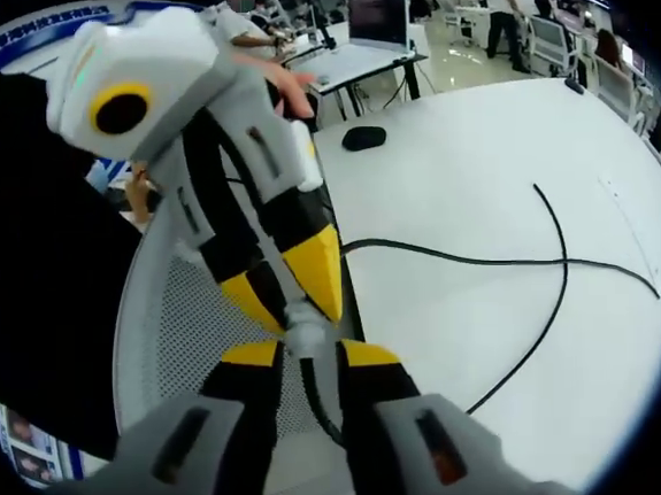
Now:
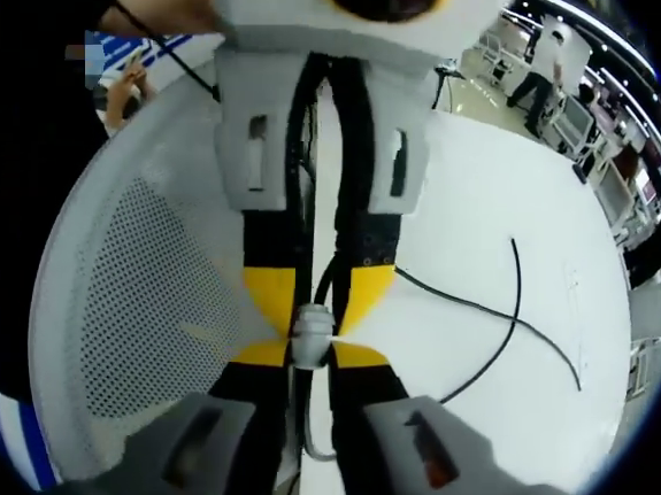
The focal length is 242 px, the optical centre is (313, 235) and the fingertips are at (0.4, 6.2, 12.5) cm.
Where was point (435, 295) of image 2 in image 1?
[475, 265]
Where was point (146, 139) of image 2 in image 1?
[172, 226]
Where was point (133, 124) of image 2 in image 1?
[158, 219]
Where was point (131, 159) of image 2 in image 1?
[165, 245]
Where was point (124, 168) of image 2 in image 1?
[162, 253]
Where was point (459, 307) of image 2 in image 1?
[503, 268]
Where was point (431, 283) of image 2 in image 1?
[468, 254]
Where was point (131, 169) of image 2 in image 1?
[168, 253]
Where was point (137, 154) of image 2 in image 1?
[169, 239]
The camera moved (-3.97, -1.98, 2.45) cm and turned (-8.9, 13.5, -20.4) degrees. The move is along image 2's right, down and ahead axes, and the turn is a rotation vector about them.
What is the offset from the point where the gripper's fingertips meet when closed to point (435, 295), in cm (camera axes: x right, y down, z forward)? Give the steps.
In image 1: (475, 265)
Lens distortion: too large to triangulate
Estimated depth ≈ 28.6 cm
Right of the camera ≈ 16.2 cm
Down from the camera ≈ 8.0 cm
From the fingertips = (right, down, depth) - fingertips = (16.2, 8.0, 28.6) - (0.4, 6.2, 12.5) = (15.8, 1.8, 16.1) cm
Between the fingers? no
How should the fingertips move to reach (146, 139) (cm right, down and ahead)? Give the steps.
In image 1: (172, 226)
Lens distortion: too large to triangulate
Estimated depth ≈ 14.8 cm
Right of the camera ≈ -13.3 cm
Down from the camera ≈ -7.6 cm
From the fingertips = (right, down, depth) - fingertips = (-13.3, -7.6, 14.8) - (0.4, 6.2, 12.5) = (-13.7, -13.8, 2.3) cm
Between the fingers? no
